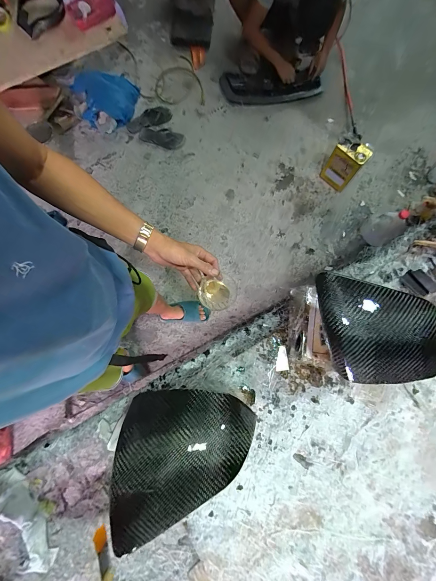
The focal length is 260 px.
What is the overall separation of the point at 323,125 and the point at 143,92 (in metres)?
1.087

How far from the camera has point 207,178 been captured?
1535mm

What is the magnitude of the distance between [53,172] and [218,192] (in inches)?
48.00

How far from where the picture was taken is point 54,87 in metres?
1.541

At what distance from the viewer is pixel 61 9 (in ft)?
4.094

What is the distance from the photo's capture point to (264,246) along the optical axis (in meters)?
1.425

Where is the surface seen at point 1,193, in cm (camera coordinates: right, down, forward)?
(-18.1, -8.1, 22.0)

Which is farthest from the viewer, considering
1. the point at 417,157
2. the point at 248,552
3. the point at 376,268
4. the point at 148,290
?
the point at 417,157

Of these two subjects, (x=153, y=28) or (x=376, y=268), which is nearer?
(x=376, y=268)

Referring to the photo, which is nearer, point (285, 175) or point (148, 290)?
point (148, 290)

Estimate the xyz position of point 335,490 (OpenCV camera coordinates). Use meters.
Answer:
(0.250, 0.427, 0.564)

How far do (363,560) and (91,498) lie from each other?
568 millimetres

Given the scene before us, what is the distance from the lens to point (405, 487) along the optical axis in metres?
0.567

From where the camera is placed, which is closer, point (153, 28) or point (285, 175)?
point (285, 175)

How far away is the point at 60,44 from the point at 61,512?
5.749 ft

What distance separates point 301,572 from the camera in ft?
1.713

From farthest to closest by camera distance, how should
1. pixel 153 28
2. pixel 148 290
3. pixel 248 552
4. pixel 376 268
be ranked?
pixel 153 28 → pixel 148 290 → pixel 376 268 → pixel 248 552

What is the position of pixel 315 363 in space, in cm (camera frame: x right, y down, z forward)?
(19.2, 14.4, 52.0)

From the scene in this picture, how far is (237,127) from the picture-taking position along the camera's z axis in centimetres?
153.2

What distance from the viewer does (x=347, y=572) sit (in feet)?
1.730

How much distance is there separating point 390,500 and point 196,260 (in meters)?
0.651

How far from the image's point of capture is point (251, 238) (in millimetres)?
1427

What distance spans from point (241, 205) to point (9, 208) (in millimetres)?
1365
